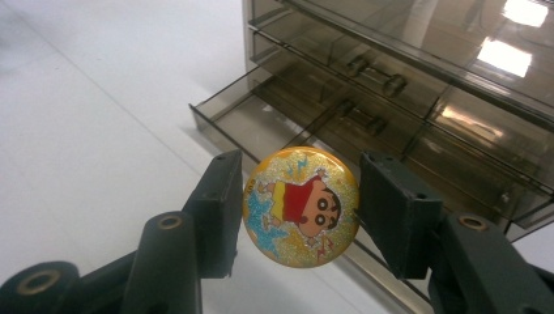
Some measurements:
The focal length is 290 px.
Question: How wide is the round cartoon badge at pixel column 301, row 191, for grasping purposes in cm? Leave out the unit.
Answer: 3.6

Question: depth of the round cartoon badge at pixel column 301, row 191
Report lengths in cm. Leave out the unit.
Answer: 8.7

